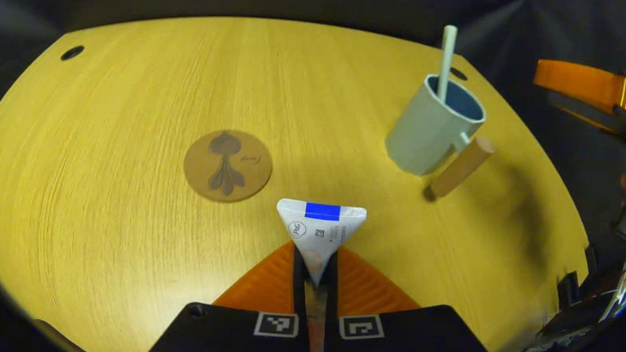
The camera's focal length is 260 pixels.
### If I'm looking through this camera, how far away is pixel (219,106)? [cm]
27.0 centimetres

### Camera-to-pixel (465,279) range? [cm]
20.3 centimetres

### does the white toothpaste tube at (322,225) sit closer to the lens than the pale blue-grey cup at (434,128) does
Yes

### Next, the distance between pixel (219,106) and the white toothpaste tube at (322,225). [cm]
21.9 centimetres

